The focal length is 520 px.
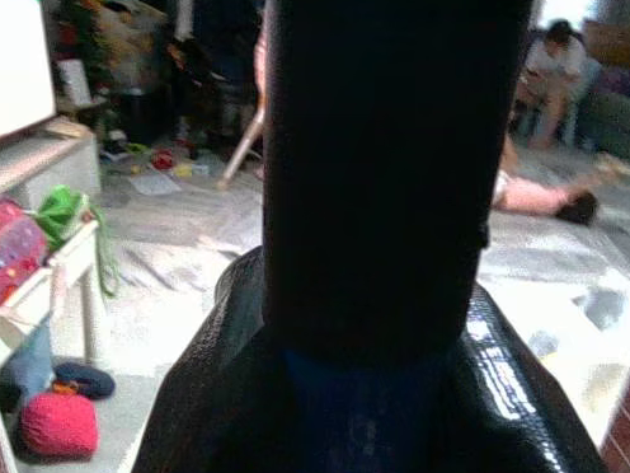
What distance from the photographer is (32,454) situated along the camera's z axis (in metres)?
1.016

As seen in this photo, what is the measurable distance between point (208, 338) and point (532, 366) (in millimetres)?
40

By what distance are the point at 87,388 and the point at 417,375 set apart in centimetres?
124.3

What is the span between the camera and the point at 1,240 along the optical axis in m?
0.817

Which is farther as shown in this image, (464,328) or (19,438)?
(19,438)

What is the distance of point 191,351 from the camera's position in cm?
6.4

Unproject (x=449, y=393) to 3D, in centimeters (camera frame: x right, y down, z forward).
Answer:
(1.6, 1.9, 6.3)

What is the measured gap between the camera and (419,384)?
0.203 feet

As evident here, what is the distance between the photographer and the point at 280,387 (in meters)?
0.060

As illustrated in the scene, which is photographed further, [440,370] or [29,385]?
[29,385]

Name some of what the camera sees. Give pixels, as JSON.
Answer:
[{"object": "person", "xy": [548, 68]}]

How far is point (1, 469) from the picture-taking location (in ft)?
2.418

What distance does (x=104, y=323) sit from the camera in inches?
46.94

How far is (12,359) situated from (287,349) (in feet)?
3.822

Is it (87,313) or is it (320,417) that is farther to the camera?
(87,313)

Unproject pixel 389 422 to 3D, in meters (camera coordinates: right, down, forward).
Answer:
(0.009, 0.023, 0.063)

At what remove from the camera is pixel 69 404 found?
1.049 m
